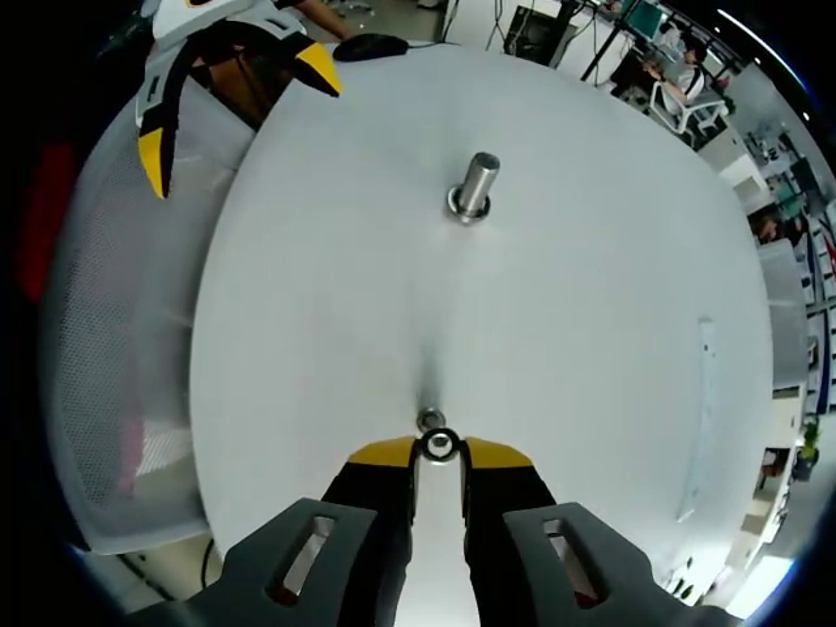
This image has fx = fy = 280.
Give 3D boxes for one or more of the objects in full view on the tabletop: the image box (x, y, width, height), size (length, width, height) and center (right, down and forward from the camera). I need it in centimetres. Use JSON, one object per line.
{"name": "metal cylinder", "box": [457, 153, 43, 65], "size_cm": [2.0, 1.9, 6.6], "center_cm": [4.0, -8.7, 18.5]}

